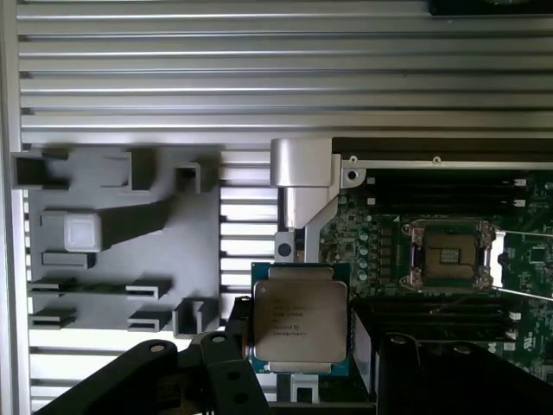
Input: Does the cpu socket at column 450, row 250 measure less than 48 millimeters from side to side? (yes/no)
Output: No
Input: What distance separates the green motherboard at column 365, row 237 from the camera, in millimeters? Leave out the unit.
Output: 350
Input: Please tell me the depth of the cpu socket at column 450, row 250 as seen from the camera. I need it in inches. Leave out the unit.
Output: 13.9
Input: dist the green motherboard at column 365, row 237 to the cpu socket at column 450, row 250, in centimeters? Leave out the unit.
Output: 9.1
